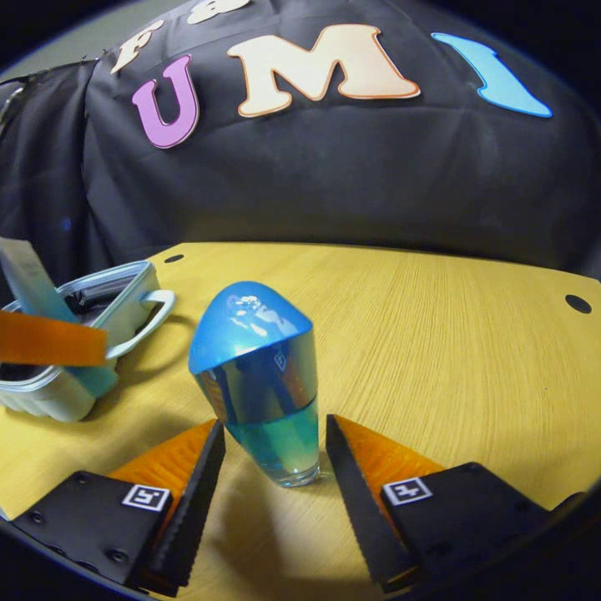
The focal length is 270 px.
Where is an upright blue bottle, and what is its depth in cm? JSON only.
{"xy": [261, 376], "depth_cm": 7.7}
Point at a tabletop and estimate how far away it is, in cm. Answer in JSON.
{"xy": [449, 360], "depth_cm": 20.4}
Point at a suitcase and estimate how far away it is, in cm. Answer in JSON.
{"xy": [73, 392], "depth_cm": 19.4}
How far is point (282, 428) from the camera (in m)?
0.092
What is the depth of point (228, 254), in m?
0.613
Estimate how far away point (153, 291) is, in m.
0.362
